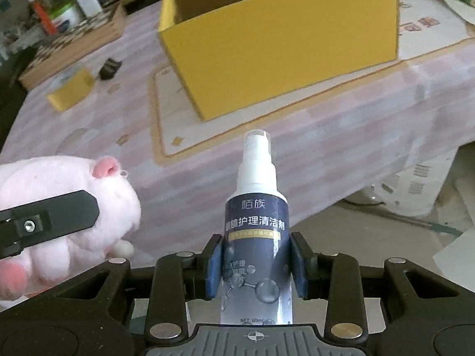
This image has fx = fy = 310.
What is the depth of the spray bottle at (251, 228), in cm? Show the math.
Real size ≈ 2.8 cm
Edge pixels: (224, 228), (289, 228)
Size in pixels = 289 − 224 = 65 px
Depth = focal length × real size / size in pixels = 310 × 2.8 / 65 = 13.4 cm
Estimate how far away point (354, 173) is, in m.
0.384
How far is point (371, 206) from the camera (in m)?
1.035
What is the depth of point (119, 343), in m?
0.049
